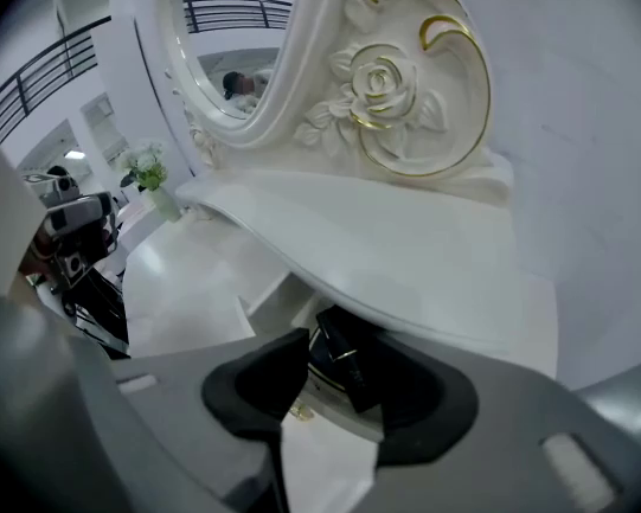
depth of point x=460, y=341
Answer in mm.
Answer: Point x=460, y=341 sits about 72 mm away.
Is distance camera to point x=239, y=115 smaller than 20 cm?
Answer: No.
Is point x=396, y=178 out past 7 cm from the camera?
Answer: Yes.
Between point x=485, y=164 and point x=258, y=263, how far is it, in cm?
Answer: approx 30.9 cm
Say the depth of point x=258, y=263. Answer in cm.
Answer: Maybe 28.3 cm.
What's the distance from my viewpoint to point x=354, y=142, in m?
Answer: Close to 0.169 m.
